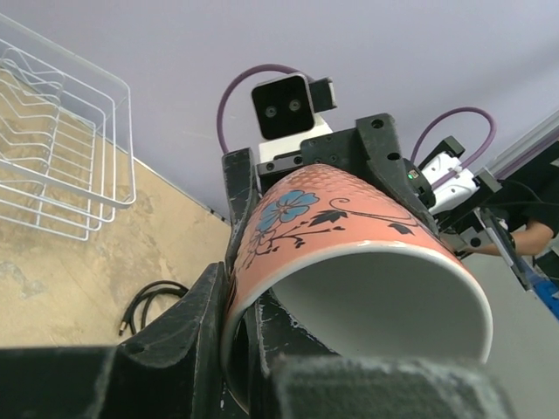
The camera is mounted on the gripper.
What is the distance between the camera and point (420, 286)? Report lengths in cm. roughly 15.1 centimeters
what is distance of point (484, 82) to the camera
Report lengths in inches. roughly 27.3 inches
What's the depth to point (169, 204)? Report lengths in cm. roughly 68.8 centimeters
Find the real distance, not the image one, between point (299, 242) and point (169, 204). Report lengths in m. roughly 0.605 meters
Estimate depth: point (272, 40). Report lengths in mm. roughly 655 millimeters
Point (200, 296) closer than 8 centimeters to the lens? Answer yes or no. no
